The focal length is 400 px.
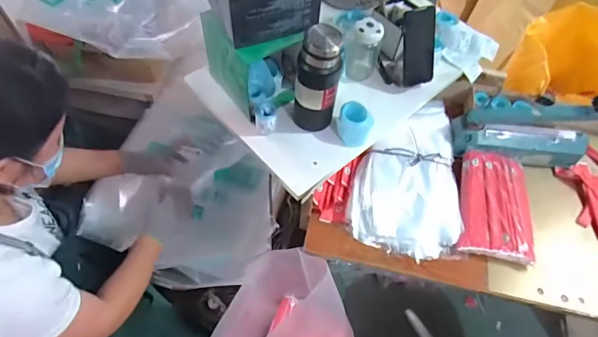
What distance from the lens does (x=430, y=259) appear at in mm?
822

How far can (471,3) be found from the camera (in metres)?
1.791

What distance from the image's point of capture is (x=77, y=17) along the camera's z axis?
1.036 metres

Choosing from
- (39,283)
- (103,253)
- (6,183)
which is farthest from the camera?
(103,253)

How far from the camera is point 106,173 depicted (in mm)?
1001

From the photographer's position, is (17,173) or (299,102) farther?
(299,102)

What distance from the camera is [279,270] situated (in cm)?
84.6

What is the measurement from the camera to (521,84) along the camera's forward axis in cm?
103.4

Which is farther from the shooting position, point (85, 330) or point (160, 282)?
point (160, 282)

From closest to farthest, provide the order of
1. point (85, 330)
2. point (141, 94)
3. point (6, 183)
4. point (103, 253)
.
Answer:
1. point (6, 183)
2. point (85, 330)
3. point (103, 253)
4. point (141, 94)

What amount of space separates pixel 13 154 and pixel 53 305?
0.265 metres

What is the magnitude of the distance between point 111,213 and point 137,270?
248 millimetres

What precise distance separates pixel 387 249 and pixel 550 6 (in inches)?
37.54

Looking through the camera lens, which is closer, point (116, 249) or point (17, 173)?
point (17, 173)

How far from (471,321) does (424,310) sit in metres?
0.149

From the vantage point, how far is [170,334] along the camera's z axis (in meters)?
0.906

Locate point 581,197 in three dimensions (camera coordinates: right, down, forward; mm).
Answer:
(650, 66, 918)

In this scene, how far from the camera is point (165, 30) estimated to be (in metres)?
1.077

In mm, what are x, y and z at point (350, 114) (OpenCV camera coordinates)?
(102, -106, 793)

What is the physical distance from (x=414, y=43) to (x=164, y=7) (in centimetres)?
70.6

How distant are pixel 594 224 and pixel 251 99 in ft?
2.600

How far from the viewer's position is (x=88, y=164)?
0.965 m

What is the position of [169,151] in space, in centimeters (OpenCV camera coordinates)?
(-33.4, -4.4, 102.9)
